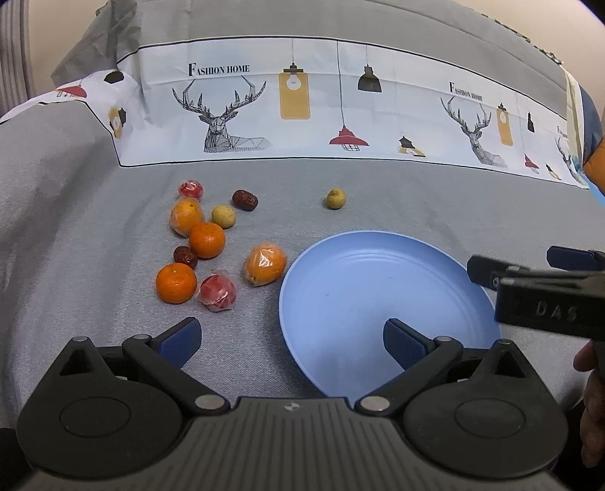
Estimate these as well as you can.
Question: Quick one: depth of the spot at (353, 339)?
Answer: 0.217 m

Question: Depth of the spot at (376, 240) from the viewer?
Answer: 0.285 m

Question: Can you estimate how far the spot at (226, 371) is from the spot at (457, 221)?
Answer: 0.358 m

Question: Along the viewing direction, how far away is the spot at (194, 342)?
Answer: 0.130 m

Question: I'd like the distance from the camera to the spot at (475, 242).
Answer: 0.325 m

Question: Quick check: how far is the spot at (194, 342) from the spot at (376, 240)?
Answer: 0.213 m

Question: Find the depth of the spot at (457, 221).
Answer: 0.359 m

